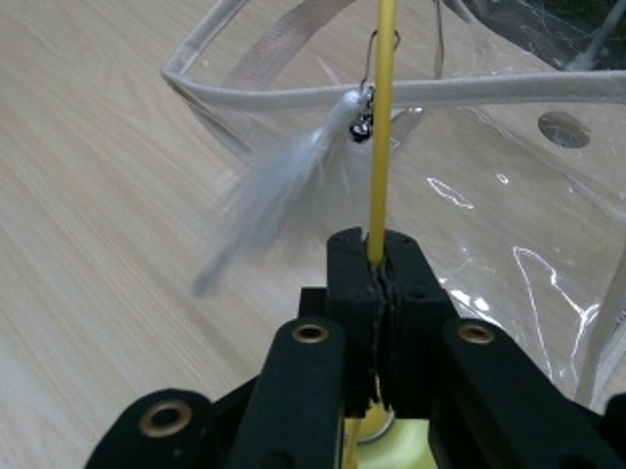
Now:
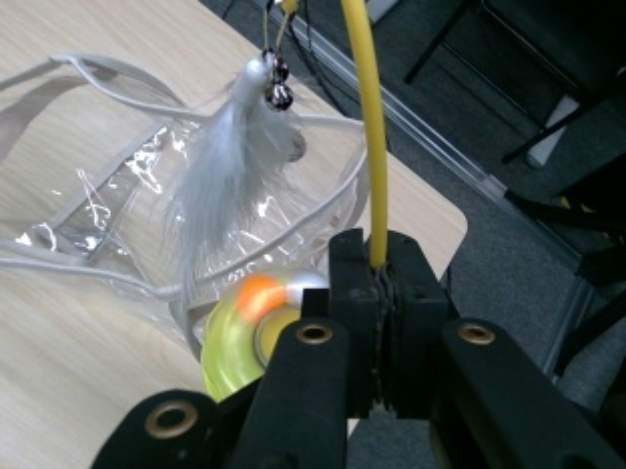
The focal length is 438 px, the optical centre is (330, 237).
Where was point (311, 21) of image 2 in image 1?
hidden
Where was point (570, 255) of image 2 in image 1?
out of view
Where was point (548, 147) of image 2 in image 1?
out of view
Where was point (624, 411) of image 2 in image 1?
on the gripper
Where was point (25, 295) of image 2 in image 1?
[261, 261]
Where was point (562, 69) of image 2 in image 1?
out of view
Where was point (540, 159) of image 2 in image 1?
out of view
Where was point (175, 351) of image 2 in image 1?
hidden
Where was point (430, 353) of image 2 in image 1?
on the gripper
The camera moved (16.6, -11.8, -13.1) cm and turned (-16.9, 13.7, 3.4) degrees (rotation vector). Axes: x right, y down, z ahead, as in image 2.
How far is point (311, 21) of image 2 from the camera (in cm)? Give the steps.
Same point in image 1: hidden, so can't triangulate
Depth ≈ 137.8 cm
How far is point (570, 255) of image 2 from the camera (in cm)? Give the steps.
Same point in image 1: out of view, so can't triangulate
Depth ≈ 138.9 cm
